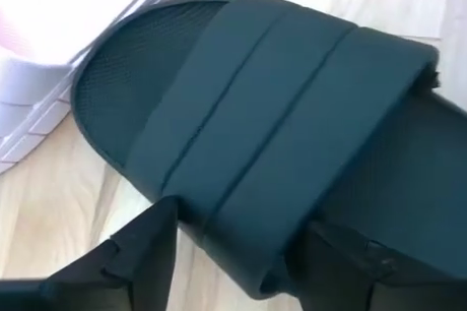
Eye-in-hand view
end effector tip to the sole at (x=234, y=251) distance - 1.5 centimetres.
